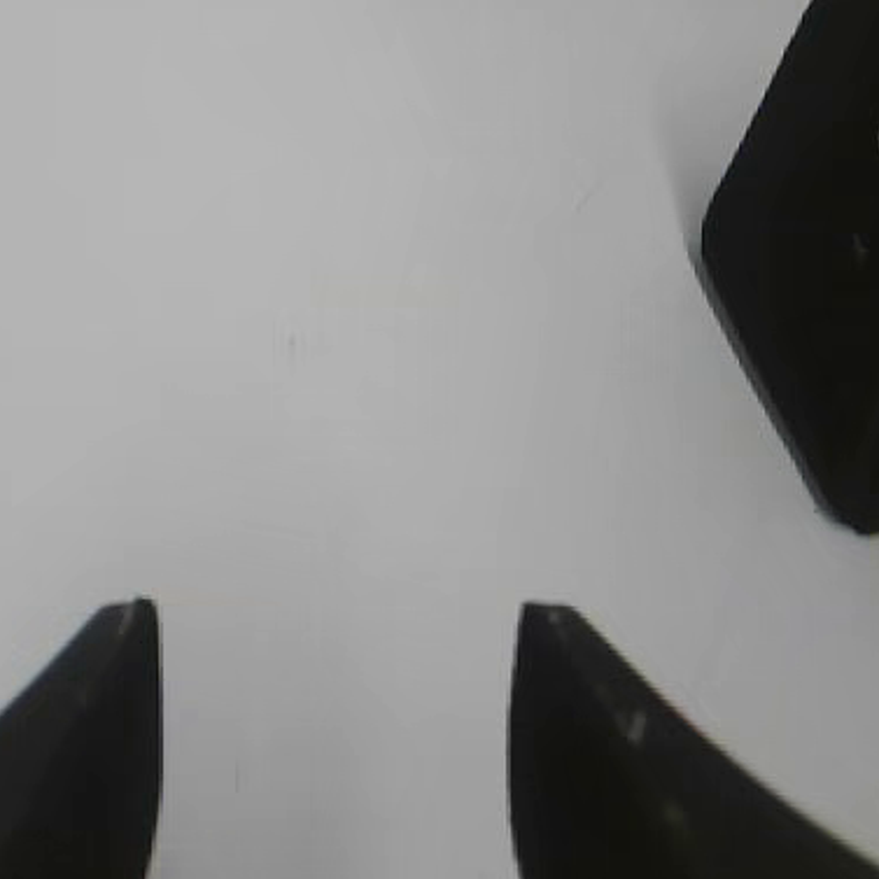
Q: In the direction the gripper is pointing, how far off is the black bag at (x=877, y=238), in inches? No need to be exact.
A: 10 inches
